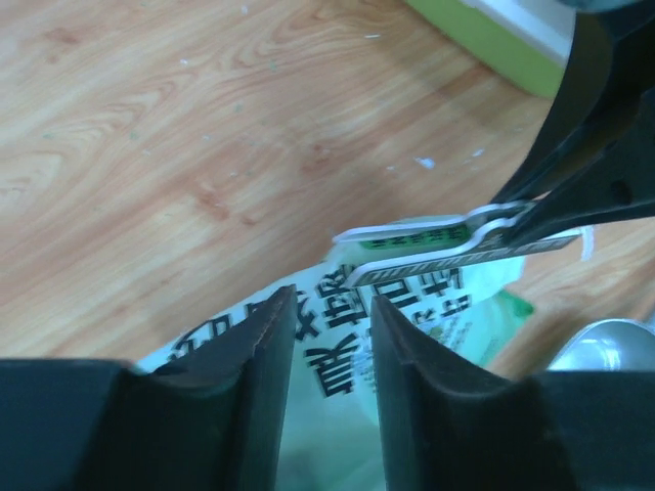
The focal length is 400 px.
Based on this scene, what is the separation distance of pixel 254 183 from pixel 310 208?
47mm

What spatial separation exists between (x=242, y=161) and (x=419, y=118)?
143mm

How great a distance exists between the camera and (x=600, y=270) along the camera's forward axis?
305mm

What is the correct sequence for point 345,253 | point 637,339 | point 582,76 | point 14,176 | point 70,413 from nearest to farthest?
point 70,413
point 582,76
point 345,253
point 637,339
point 14,176

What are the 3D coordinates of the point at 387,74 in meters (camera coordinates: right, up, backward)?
(0.043, 0.140, -0.317)

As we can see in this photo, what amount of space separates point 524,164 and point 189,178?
0.788 feet

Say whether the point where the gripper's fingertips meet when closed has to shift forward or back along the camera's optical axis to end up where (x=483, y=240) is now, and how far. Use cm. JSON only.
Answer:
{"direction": "forward", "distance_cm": 2.8}

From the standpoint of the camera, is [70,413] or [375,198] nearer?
[70,413]

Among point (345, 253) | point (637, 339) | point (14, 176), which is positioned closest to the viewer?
point (345, 253)

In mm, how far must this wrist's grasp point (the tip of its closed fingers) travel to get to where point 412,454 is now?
73

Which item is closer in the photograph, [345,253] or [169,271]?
[345,253]

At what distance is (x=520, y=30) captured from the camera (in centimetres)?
23.5

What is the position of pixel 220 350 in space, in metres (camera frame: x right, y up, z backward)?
(-0.024, -0.022, -0.086)

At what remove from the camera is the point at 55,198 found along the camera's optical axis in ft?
0.993

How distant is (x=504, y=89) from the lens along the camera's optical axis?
318 mm

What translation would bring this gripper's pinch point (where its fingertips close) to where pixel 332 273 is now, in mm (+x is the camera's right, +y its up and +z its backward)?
(0, 8, -30)

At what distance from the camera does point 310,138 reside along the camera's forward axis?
1.021 feet

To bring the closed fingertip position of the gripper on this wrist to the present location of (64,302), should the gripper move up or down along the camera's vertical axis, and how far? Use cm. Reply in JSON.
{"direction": "down", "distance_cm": 2.1}

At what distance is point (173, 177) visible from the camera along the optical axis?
0.306 m

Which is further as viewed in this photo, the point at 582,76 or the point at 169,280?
the point at 169,280

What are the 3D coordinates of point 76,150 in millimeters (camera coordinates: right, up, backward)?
(-200, 76, -307)

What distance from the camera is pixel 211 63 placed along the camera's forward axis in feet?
1.035

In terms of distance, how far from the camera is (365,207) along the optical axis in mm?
307

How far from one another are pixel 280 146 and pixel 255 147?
0.020 meters

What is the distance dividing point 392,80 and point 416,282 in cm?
19.2

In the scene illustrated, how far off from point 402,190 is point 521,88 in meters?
0.129

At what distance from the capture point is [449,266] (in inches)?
7.64
